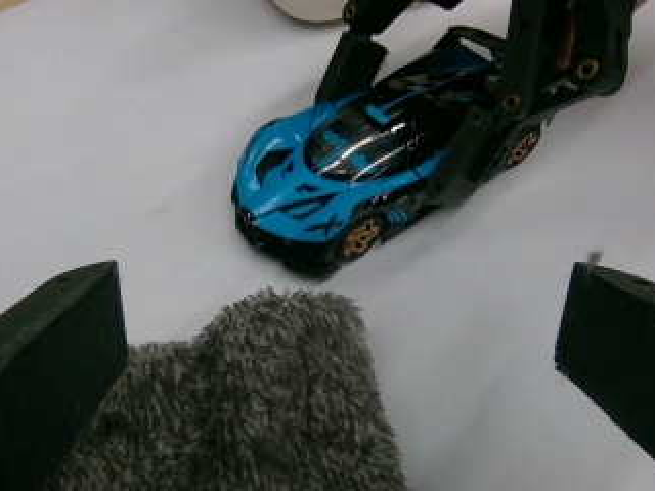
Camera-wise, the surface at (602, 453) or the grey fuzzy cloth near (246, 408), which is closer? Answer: the grey fuzzy cloth near (246, 408)
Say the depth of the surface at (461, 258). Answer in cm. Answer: 18.0cm
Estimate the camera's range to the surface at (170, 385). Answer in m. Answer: 0.137m
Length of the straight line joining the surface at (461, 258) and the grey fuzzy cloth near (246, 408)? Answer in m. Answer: 0.106m
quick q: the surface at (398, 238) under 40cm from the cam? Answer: yes
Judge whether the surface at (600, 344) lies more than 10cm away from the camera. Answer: no
